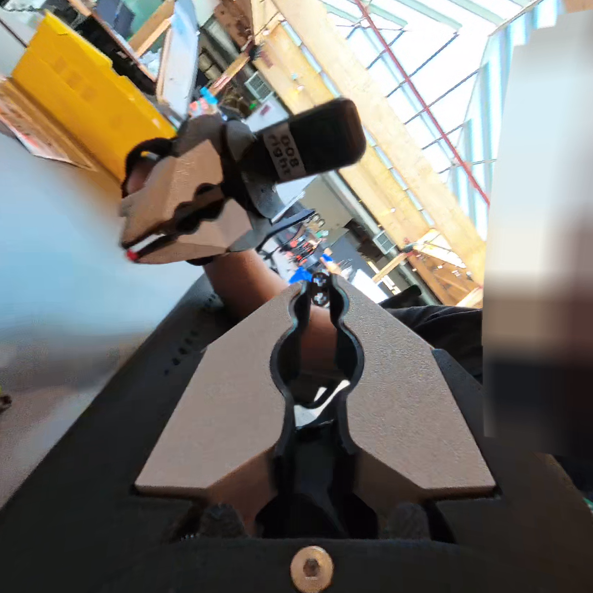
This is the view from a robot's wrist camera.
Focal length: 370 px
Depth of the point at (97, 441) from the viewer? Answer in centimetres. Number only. 7.4
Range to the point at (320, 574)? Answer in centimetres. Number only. 5.0
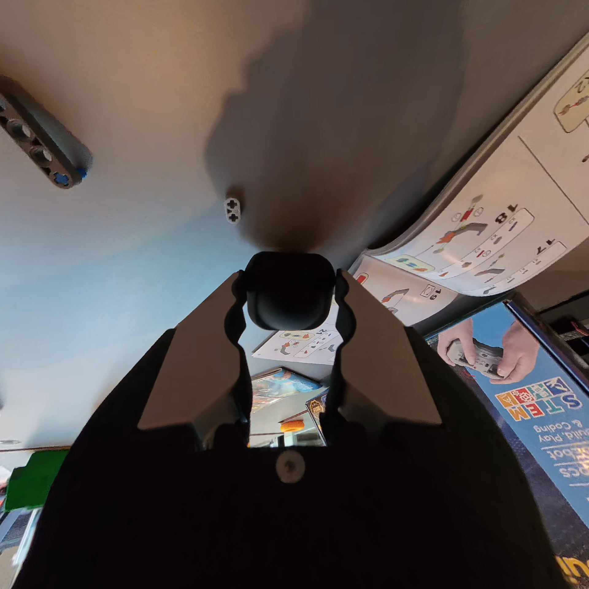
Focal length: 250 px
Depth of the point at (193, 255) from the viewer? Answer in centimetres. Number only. 15.2
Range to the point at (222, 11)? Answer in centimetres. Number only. 7.5
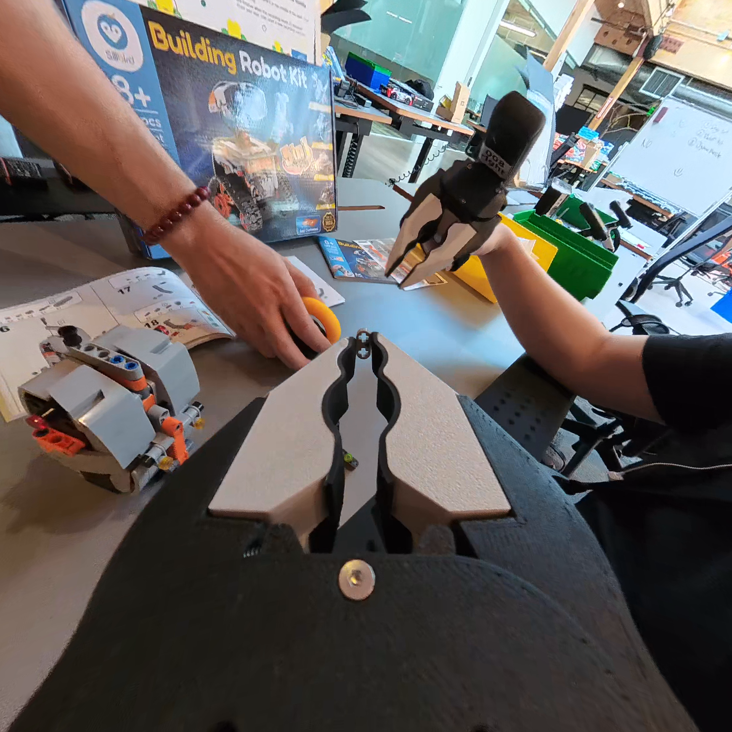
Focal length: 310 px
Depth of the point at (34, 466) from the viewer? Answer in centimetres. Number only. 21.5
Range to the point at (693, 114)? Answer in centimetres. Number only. 256.4
